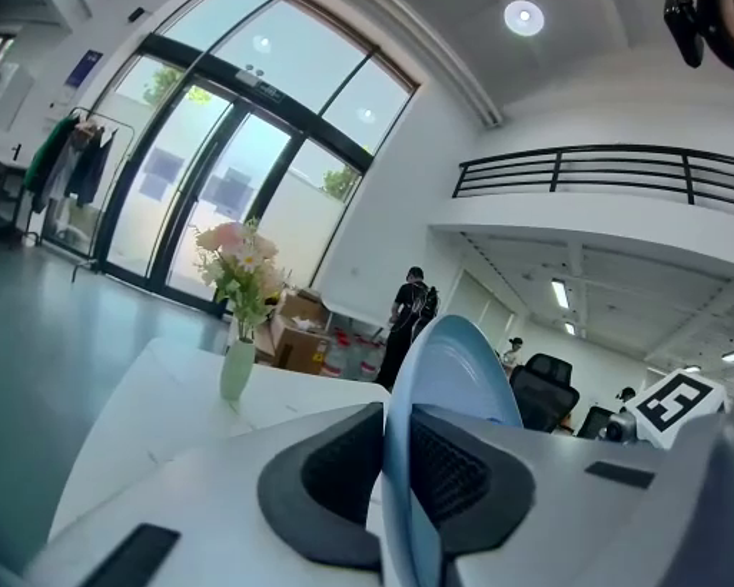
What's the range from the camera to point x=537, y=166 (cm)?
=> 213.8 centimeters
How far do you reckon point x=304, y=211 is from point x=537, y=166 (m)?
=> 3.130 meters
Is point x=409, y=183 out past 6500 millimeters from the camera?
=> no
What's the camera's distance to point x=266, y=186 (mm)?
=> 2300 millimeters
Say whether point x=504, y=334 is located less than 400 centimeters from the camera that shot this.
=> no
